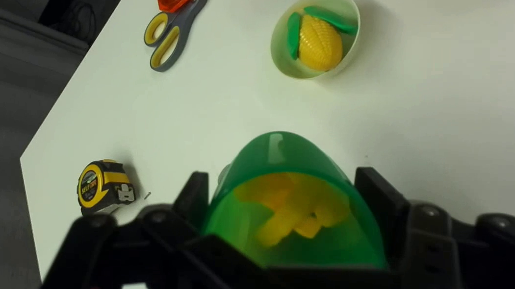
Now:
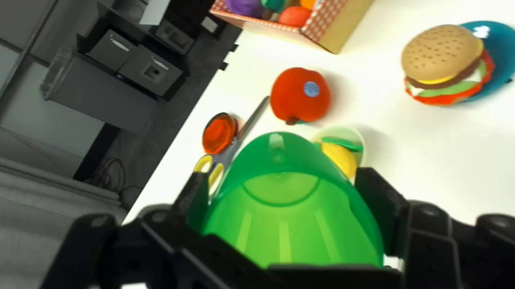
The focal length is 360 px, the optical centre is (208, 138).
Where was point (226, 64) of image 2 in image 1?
out of view
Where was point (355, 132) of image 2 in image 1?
[350, 4]
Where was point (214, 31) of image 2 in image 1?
out of view
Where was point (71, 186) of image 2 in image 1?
[35, 31]
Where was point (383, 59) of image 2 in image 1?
out of view
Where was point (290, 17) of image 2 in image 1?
out of view
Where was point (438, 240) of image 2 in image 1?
on the gripper
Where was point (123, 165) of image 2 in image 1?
[94, 12]
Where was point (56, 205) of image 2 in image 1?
[16, 51]
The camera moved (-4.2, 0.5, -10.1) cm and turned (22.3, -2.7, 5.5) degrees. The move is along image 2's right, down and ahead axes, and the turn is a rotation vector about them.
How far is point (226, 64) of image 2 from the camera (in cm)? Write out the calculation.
Match in image 1: out of view, so can't triangulate
Depth ≈ 72.6 cm
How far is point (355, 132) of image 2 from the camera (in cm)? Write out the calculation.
Match in image 1: (350, 4)
Lens distortion: small
Corrected for the turn = (350, 4) rotated by (-22.3, 2.7, -5.5) degrees = (353, 136)
Disparity in y = 136 − 132 = 4 px, too small to triangulate
Depth ≈ 41.1 cm
